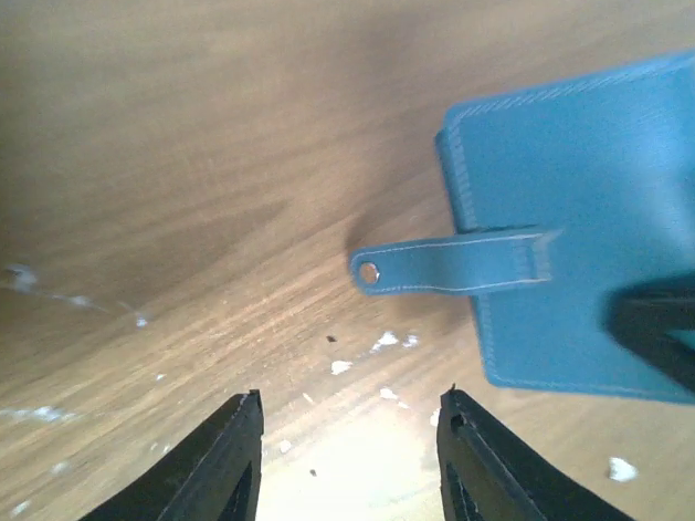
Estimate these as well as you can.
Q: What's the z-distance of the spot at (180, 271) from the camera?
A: 16.6 cm.
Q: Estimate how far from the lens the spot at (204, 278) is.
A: 17.0 cm.
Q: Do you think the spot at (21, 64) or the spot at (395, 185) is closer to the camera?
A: The spot at (21, 64).
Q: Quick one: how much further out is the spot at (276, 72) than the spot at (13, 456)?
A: 4.7 cm.
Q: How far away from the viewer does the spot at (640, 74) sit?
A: 11.0 cm.
